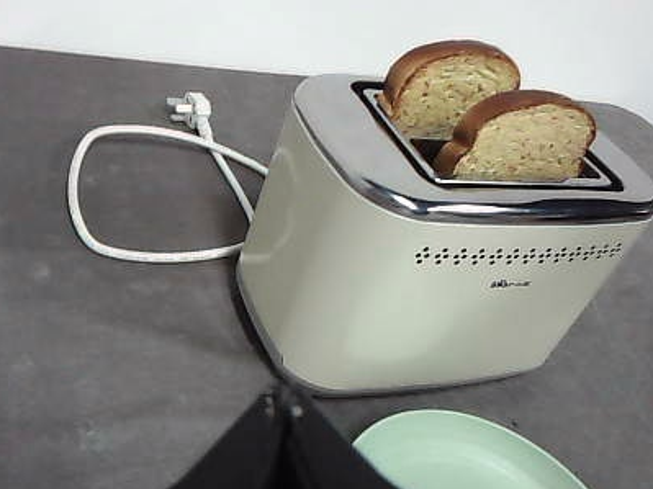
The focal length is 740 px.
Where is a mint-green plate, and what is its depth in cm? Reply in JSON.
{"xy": [475, 473], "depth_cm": 49.6}
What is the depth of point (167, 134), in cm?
70.7
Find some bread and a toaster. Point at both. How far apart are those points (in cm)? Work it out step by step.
Bread: pixel (519, 136), depth ≈ 44.7 cm
Toaster: pixel (391, 277), depth ≈ 43.8 cm
Gap in the image plane ≈ 11.5 cm
Depth gap = 44.7 − 43.8 = 0.9 cm
Straight-line distance = √(gap in the image plane² + depth gap²) = √(11.5² + 0.9²) = 11.5 cm
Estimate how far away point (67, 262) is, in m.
0.56
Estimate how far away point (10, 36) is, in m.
0.77
